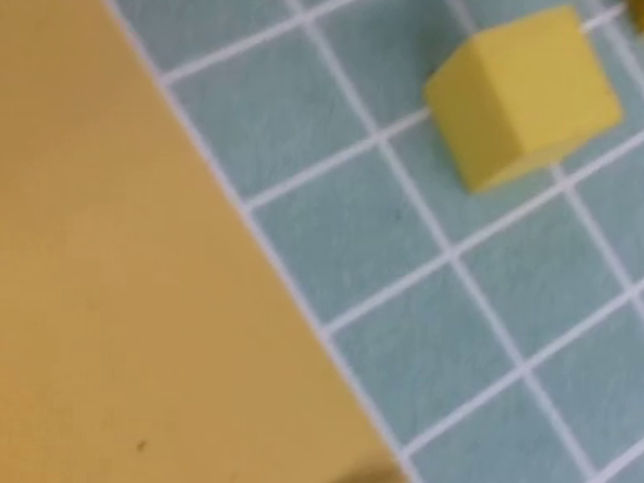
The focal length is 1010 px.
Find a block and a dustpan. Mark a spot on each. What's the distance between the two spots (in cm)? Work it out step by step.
Block: pixel (526, 97), depth ≈ 27.5 cm
Dustpan: pixel (62, 357), depth ≈ 25.1 cm
Difference in the image plane ≈ 13.8 cm
Depth difference = 27.5 - 25.1 = 2.4 cm
Total distance = √(difference in the image plane² + depth difference²) = √(13.8² + 2.4²) = 14.0 cm
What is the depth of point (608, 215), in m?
0.32
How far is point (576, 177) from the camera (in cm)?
31.9
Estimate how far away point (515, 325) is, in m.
0.30
